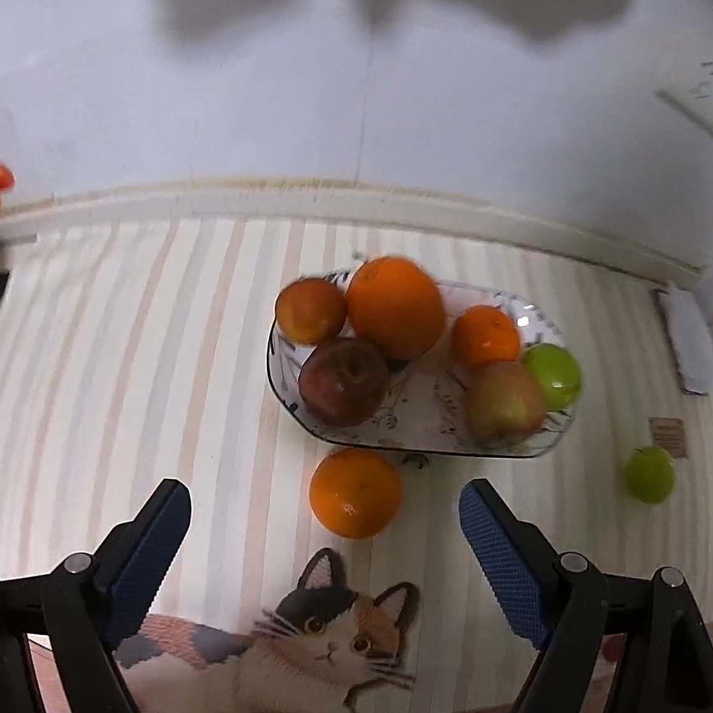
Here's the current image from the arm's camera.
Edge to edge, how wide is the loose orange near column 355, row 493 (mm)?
63 mm

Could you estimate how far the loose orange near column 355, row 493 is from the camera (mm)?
241 mm.

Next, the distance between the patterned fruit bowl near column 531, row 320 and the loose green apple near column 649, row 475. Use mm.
193 mm or so.

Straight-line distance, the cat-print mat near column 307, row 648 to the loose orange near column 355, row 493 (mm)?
Roughly 133 mm in a straight line.

